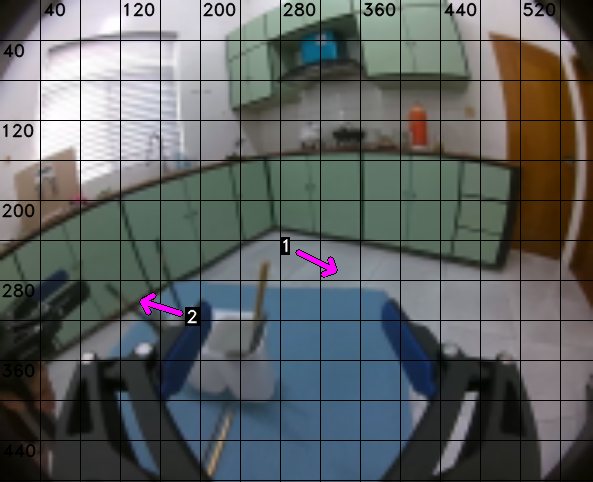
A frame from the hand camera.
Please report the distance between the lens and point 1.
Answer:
around 1.53 meters
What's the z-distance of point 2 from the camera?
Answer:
around 1.28 meters
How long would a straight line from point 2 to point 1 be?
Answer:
around 1.38 meters
